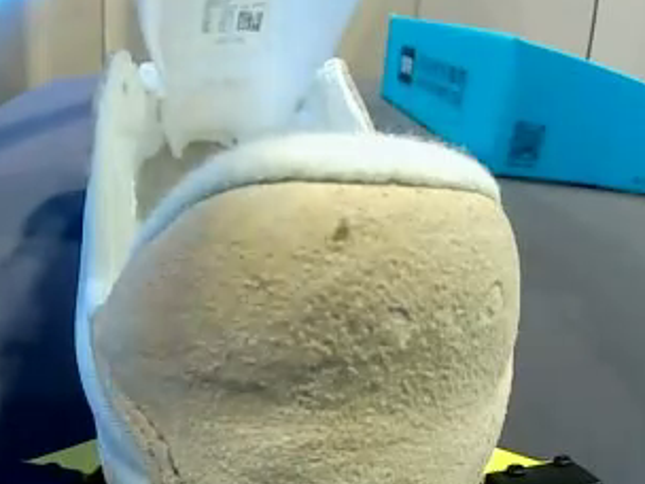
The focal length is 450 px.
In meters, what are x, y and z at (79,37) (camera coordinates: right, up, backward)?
(-1.033, 0.921, -1.598)

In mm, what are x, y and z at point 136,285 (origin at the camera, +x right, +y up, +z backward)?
(-25, -6, -55)

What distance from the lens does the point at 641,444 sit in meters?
0.148

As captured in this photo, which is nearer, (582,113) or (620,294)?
(620,294)

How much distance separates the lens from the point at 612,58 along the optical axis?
158.8 cm

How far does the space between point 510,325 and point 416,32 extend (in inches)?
23.67

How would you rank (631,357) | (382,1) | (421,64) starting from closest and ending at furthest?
(631,357)
(421,64)
(382,1)

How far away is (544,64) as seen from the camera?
0.373 m

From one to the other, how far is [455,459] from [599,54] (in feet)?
7.110

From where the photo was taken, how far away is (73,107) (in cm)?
54.7

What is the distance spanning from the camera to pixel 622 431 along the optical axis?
156mm

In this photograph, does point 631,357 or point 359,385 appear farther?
point 631,357

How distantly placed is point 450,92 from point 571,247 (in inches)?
10.11

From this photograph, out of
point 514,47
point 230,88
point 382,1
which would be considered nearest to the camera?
point 230,88

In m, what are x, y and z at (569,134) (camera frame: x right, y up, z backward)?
(0.265, 0.118, -0.418)

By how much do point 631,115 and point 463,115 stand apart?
21.2 centimetres

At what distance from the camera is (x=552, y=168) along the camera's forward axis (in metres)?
0.434

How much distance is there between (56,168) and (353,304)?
385 mm

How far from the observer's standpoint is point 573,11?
156.0cm

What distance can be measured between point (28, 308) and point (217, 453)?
0.611 ft

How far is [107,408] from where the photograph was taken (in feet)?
0.193

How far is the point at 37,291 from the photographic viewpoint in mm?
197

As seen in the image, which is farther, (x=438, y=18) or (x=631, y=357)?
(x=438, y=18)
